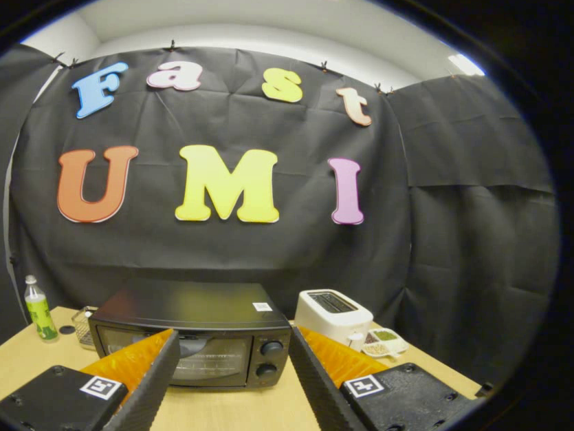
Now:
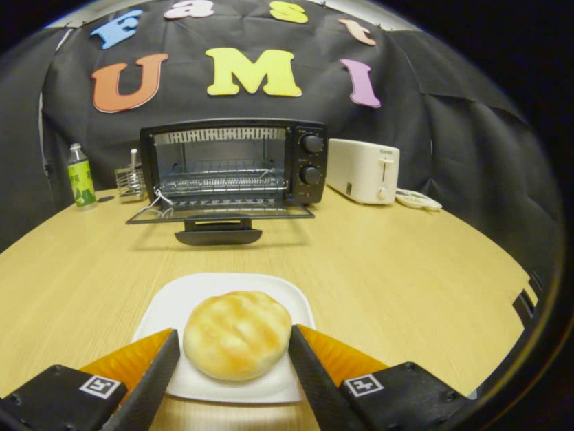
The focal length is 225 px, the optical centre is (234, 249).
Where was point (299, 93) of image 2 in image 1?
[276, 217]
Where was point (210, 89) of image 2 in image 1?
[178, 211]
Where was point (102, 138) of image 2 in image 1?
[64, 252]
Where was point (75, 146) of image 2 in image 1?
[30, 281]
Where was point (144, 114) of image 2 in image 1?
[107, 232]
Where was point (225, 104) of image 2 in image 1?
[193, 233]
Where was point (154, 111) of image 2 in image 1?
[117, 230]
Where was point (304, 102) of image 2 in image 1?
[280, 229]
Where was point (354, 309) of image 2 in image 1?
out of view
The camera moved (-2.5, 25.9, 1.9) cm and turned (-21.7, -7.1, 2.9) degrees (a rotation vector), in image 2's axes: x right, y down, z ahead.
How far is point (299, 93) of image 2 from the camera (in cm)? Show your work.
Same point in image 1: (276, 217)
Lens distortion: too large to triangulate
Estimated depth: about 60.4 cm
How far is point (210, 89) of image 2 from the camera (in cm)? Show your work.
Same point in image 1: (178, 211)
Lens distortion: too large to triangulate
Estimated depth: about 59.2 cm
